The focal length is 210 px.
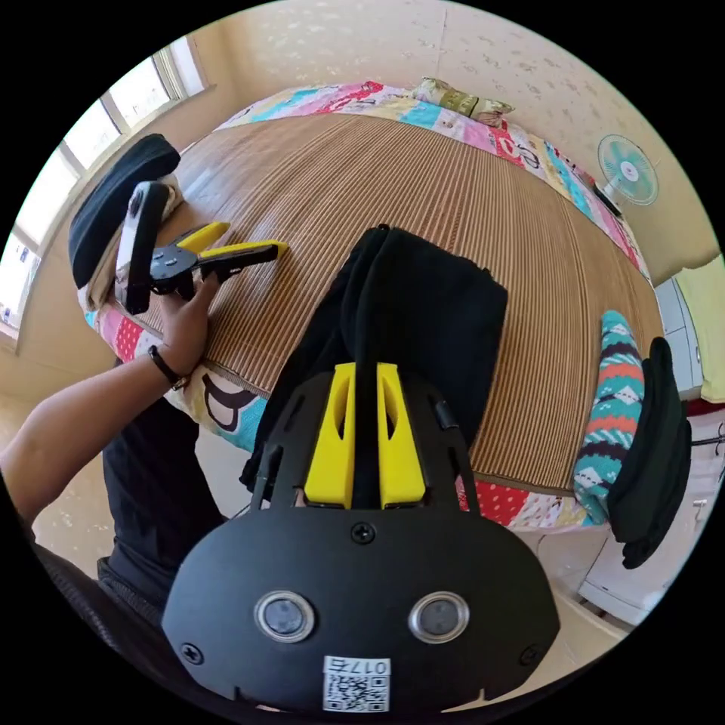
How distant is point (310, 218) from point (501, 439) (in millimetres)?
473

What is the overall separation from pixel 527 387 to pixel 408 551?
0.33 m

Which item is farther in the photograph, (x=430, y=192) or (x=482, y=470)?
(x=430, y=192)

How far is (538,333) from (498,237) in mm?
202

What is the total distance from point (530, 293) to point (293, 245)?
0.42 m

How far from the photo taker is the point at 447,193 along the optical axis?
334 millimetres

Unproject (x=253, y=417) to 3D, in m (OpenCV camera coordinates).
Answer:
(-0.148, 0.064, 0.259)

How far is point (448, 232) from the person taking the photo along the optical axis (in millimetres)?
314

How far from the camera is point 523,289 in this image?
0.29 m

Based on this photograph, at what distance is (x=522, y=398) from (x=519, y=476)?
0.12 m

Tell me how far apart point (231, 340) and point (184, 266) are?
124 mm

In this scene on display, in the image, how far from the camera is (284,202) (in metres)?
0.33

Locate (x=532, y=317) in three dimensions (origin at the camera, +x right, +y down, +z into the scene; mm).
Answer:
(288, -88, 285)

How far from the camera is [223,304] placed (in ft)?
0.95

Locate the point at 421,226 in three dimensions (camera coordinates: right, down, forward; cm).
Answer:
(10.3, -25.2, 31.6)

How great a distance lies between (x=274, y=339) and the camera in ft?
0.91

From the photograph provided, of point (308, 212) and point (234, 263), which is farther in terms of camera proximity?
point (308, 212)

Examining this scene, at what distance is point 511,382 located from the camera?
26.6cm

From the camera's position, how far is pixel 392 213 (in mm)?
319

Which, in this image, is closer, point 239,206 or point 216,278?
point 216,278

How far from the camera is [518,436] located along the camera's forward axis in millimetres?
251
